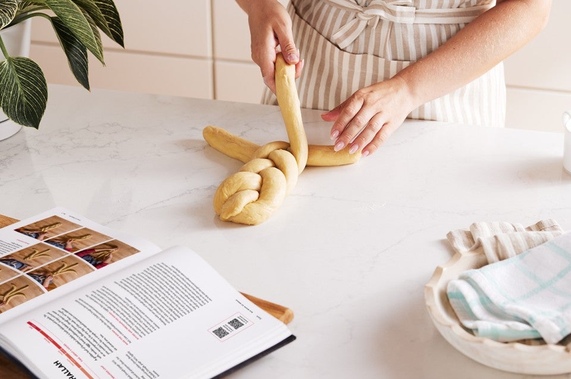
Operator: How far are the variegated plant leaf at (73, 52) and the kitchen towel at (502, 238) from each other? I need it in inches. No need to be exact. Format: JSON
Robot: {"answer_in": 33}
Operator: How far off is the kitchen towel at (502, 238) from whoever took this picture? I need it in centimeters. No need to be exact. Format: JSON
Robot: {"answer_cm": 140}
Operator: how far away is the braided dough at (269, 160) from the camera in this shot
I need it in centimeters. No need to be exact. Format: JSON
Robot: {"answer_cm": 167}
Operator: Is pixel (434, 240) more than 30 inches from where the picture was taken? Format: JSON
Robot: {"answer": true}
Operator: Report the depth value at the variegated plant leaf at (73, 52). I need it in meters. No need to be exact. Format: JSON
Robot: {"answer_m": 1.75}
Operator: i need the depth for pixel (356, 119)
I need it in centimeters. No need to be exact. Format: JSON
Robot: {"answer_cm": 170}
